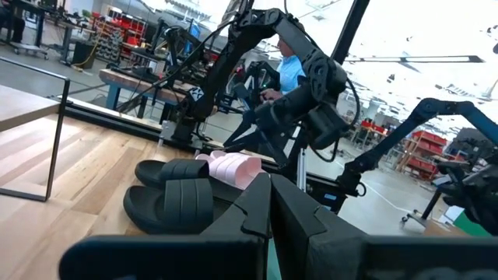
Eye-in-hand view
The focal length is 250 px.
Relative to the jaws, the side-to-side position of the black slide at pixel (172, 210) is 135 millimetres to the left.
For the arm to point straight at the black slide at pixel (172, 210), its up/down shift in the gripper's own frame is 182 millimetres down.
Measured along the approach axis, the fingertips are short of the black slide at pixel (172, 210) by 240 millimetres.
